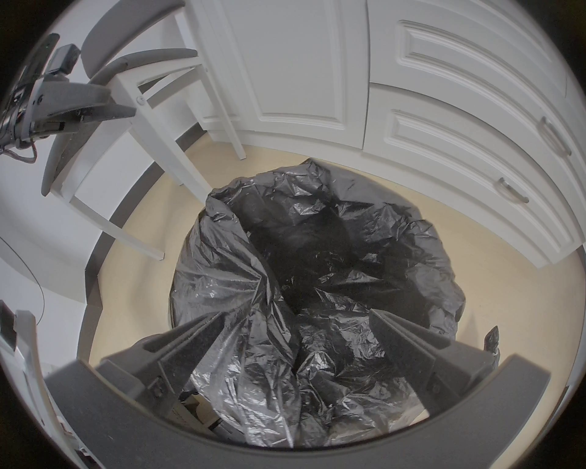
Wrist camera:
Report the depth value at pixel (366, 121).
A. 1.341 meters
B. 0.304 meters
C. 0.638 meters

B

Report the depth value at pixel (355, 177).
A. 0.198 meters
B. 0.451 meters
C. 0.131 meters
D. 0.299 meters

C

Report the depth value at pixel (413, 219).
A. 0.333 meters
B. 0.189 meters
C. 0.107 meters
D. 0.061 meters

C

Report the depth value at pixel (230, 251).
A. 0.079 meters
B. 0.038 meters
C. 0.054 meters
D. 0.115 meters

D

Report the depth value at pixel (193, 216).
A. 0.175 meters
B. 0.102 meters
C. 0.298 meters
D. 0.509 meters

D

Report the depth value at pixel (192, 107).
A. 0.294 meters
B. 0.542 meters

B

